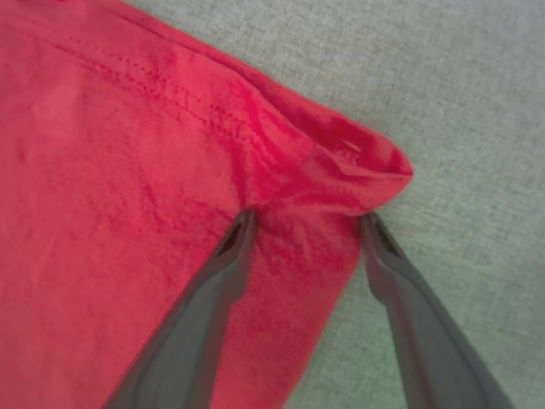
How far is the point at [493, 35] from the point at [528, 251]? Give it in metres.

Approx. 0.081 meters

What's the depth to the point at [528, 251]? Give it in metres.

Approx. 0.093 meters

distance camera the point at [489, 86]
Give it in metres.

Approx. 0.090 meters

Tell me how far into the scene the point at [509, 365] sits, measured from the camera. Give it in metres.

Approx. 0.100 meters

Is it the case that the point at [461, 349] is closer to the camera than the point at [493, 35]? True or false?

True

